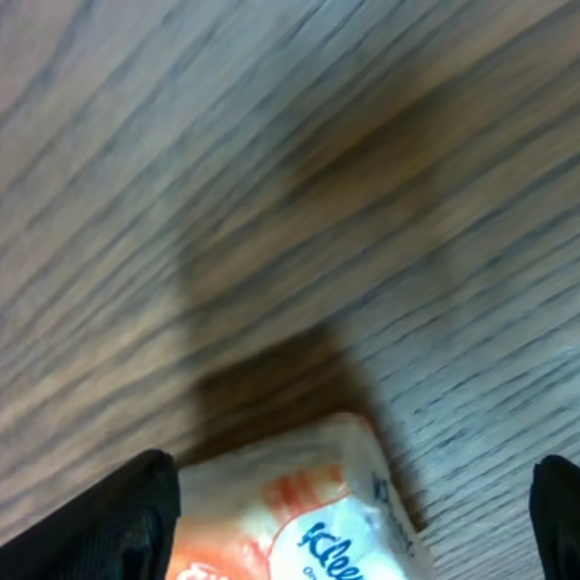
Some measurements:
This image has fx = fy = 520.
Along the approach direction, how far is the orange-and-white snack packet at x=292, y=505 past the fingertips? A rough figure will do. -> Looks like 1 cm.
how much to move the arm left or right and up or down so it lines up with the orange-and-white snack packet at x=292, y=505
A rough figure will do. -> 1 cm left and 2 cm down should do it.
